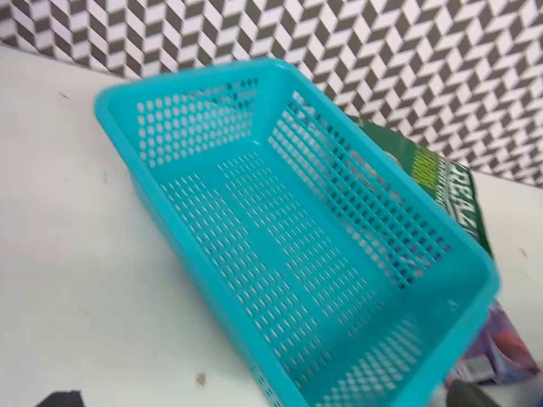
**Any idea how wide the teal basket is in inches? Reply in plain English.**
Probably around 14.4 in.

